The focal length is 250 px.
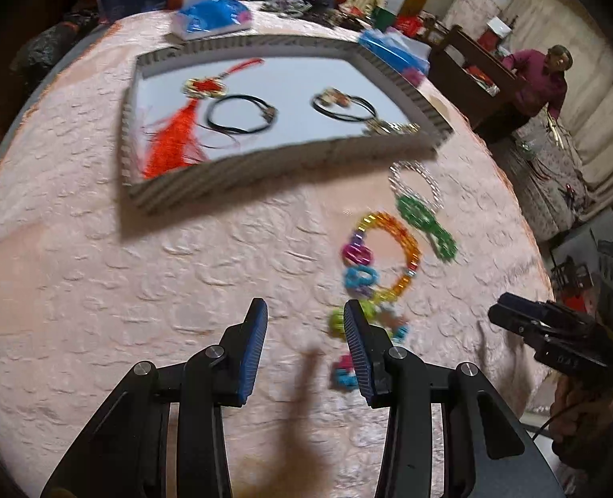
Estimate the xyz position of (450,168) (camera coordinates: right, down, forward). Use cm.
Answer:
(18.0, -10.0, 25.8)

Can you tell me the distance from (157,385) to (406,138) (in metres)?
0.26

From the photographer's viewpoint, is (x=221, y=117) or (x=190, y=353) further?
(x=221, y=117)

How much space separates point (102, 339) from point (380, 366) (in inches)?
6.34

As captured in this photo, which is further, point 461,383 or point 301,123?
point 301,123

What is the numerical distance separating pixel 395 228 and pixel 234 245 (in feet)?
0.42

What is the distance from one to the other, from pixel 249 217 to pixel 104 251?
11.3 cm

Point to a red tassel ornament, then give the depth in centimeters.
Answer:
[167, 146], 16.7 centimeters

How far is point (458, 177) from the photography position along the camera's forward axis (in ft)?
0.84

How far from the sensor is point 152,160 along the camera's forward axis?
159 mm

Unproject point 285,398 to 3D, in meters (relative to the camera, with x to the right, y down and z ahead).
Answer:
(-0.013, 0.090, 0.128)

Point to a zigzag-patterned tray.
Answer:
[267, 164]

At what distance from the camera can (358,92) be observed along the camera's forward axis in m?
0.27

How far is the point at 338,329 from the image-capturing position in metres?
0.15

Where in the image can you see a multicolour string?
[359,276]

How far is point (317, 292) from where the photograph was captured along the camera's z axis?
0.523ft

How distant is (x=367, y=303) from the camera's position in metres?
0.16

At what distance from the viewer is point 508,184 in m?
0.30

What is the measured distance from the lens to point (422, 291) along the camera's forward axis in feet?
0.59
